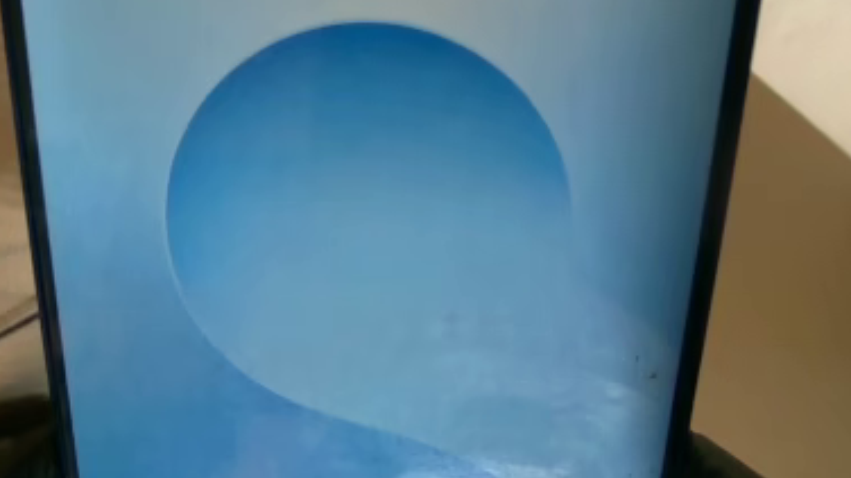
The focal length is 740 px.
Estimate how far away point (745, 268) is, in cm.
88.3
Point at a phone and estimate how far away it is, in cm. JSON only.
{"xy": [381, 16], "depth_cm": 7.4}
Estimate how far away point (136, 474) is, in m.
0.088
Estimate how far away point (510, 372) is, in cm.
8.5
